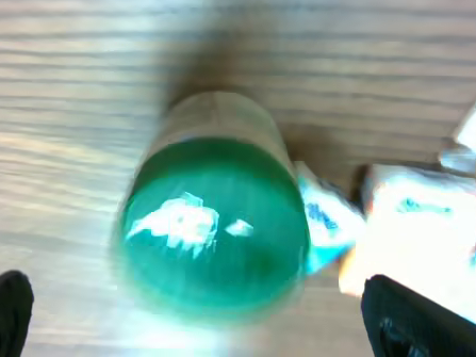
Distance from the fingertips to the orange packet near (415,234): 13.5cm.
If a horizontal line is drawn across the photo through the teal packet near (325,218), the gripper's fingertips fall below it.
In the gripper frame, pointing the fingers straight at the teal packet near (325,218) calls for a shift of 6.4cm to the right and 2.8cm down.
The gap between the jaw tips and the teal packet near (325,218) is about 10.4cm.
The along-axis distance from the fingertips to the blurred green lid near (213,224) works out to 2.4cm.
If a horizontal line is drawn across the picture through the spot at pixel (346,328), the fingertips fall above it.
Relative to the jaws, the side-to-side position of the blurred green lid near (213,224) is 0.5cm to the right.
